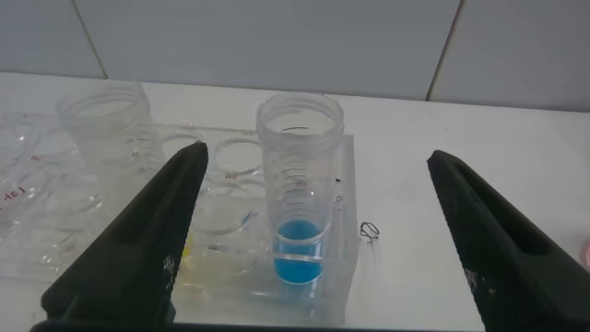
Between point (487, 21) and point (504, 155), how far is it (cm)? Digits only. 12.9
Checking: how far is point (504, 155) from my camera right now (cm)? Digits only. 27.8
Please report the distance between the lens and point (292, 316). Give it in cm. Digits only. 17.0
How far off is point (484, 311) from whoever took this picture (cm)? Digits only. 8.4
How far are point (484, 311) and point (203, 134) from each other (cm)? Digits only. 27.0
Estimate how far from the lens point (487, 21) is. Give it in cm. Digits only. 28.3
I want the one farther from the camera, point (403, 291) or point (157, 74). point (157, 74)
